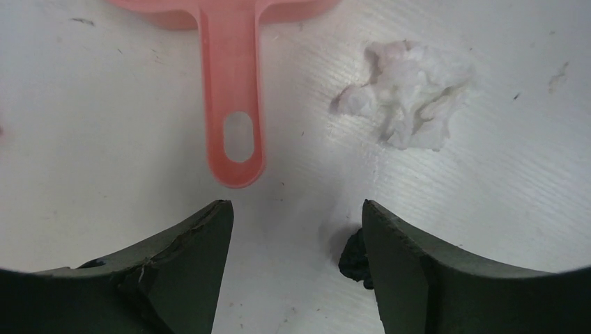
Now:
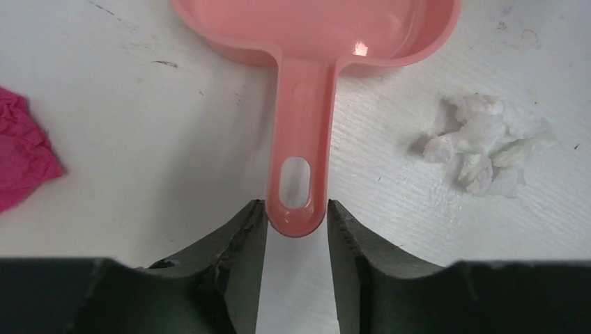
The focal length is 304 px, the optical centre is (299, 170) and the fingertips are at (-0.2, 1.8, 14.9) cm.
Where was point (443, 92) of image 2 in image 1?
[368, 41]
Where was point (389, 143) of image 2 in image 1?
[311, 97]
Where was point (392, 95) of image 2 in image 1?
[314, 45]
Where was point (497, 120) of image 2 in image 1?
[412, 66]
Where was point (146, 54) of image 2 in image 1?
[61, 12]
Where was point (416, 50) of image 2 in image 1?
out of view
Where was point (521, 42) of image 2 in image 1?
out of view
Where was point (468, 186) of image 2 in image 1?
[389, 139]
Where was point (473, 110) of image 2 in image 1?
[389, 57]
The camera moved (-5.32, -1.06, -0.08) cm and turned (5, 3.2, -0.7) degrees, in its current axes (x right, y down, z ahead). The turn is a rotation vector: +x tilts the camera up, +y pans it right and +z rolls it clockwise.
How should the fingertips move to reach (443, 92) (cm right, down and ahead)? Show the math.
In image 1: (368, 41)
Lens distortion: small
Corrected for the turn = (368, 41) rotated by (-5, -3.2, 0.7) degrees = (350, 73)
Disparity in x = 350 - 443 = -93 px
Pixels from centre = 350 - 299 = 51 px
Depth = (focal length * move right - pixels from centre * move ahead) / disparity = (304 * (-5.32) - 51 * (-0.08)) / (-93) = (-1617.28 - (-4.08)) / (-93) = -1613.2 / (-93) = 17.3 cm
Right of the camera = (x - centre x) * depth / focal length = (443 - 299) * 17.3 / 304 = 8.2 cm
Down from the camera = (y - centre y) * depth / focal length = (92 - 170) * 17.3 / 304 = -4.4 cm
From the fingertips = (right, down, depth) - fingertips = (8.2, -4.4, 17.3) - (-0.2, 1.8, 14.9) = (8.4, -6.2, 2.4) cm
Would the fingertips close on that exact spot? no
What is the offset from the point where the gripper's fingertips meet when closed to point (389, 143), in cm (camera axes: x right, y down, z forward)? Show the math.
In image 1: (311, 97)
Lens distortion: small
Corrected for the turn = (311, 97) rotated by (-5, -3.2, 0.7) degrees = (295, 125)
Disparity in x = 295 - 389 = -94 px
Pixels from centre = 295 - 299 = -4 px
Depth = (focal length * move right - pixels from centre * move ahead) / disparity = (304 * (-5.32) - (-4) * (-0.08)) / (-94) = (-1617.28 - 0.32) / (-94) = -1617.6 / (-94) = 17.2 cm
Right of the camera = (x - centre x) * depth / focal length = (389 - 299) * 17.2 / 304 = 5.1 cm
Down from the camera = (y - centre y) * depth / focal length = (143 - 170) * 17.2 / 304 = -1.5 cm
From the fingertips = (right, down, depth) - fingertips = (5.1, -1.5, 17.2) - (-0.2, 1.8, 14.9) = (5.3, -3.3, 2.3) cm
Would the fingertips close on that exact spot? no
